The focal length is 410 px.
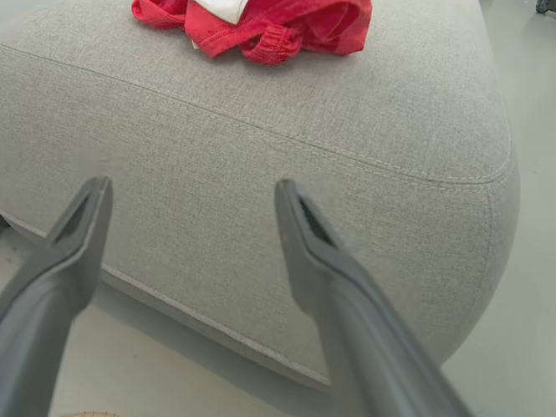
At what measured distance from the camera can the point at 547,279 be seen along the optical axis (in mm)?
772

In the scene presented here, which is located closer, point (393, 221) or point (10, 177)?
point (393, 221)

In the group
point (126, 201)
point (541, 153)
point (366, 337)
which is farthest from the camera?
point (541, 153)

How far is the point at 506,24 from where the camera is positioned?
2066mm

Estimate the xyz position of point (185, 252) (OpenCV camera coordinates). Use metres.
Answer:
(-0.082, 0.041, 0.367)

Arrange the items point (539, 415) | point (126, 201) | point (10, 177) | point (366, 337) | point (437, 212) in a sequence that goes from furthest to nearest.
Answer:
point (539, 415) → point (10, 177) → point (126, 201) → point (437, 212) → point (366, 337)

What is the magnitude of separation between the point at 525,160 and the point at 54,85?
1057mm

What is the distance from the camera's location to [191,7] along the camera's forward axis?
0.33 metres

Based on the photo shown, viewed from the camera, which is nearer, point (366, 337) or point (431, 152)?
point (366, 337)

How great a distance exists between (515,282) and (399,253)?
1.708 ft

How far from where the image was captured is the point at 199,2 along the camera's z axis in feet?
1.07

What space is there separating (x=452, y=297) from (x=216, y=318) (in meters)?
0.20

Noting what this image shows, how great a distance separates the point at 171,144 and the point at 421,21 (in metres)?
0.34

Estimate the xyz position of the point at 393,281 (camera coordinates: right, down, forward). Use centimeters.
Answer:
(8.2, 5.2, 33.1)

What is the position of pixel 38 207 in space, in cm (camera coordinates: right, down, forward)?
(-26.0, 0.2, 41.0)

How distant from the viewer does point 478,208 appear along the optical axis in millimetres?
323

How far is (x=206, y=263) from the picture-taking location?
0.36 m

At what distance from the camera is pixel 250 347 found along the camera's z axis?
42.0 cm

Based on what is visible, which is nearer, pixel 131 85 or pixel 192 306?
pixel 131 85

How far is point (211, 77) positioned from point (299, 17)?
3.32 inches

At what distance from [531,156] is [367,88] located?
90.9cm

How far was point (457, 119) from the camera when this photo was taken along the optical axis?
34.8cm

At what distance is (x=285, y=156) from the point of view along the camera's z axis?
314 millimetres
